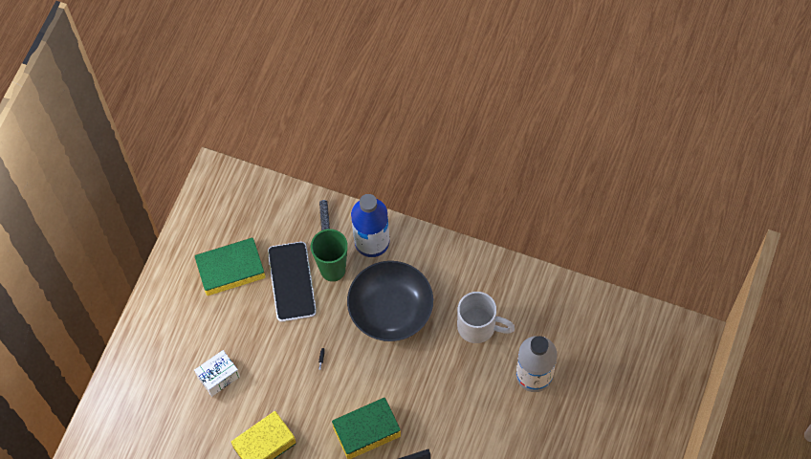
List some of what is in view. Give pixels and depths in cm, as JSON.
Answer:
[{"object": "bowl", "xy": [390, 300], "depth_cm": 286.6}, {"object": "sponge", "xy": [265, 439], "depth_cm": 273.0}]

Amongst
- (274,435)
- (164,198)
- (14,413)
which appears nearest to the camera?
(274,435)

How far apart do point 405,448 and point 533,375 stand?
25.6cm

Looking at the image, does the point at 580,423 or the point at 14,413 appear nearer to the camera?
the point at 580,423

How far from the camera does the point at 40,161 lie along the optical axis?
9.206 ft

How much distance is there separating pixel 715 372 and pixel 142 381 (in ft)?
3.269

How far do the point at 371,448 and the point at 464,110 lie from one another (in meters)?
1.185

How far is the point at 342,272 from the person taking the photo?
2863 millimetres

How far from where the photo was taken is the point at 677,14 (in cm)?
381.1

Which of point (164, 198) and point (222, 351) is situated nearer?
point (222, 351)

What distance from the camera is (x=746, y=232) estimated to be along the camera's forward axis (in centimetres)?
357.6

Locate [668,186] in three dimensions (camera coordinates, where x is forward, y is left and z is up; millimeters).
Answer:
(3627, -600, 97)

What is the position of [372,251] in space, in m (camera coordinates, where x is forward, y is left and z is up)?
(2.882, 0.060, -0.041)

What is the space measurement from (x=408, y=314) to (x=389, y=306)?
3.7cm

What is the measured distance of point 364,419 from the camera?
8.986 ft

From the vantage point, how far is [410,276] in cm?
286.6

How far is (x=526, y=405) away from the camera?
278.4 centimetres

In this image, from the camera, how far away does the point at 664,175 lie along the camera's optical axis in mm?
3639
